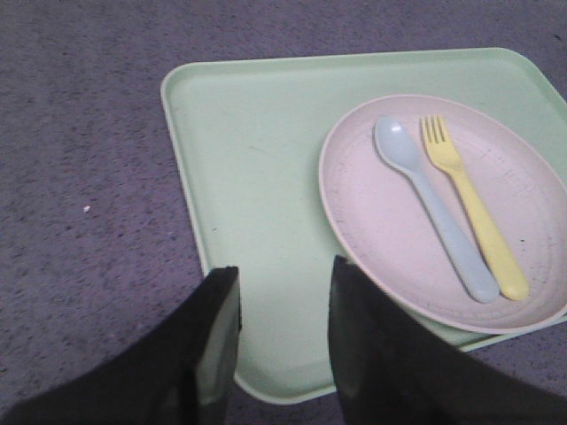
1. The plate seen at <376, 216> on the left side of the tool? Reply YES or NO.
NO
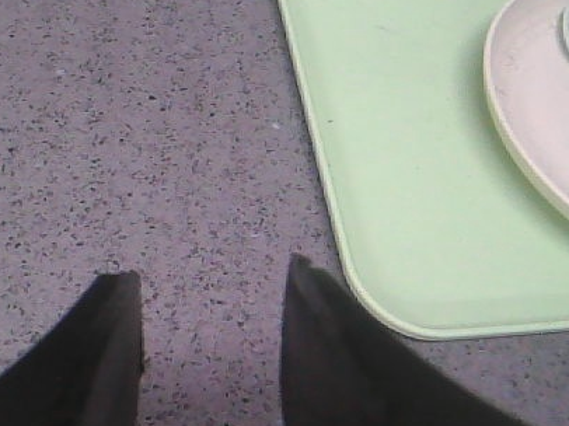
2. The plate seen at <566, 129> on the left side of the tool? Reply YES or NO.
NO
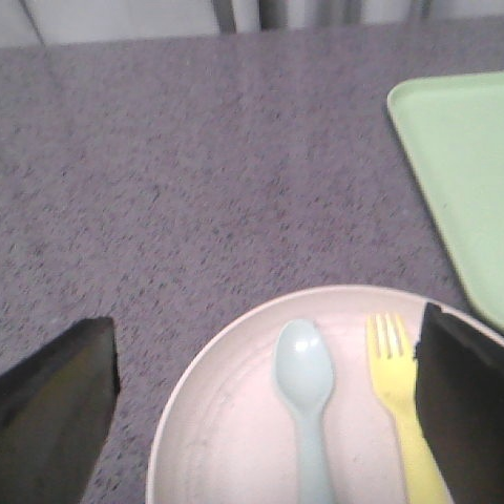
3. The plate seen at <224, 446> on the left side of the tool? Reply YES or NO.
YES
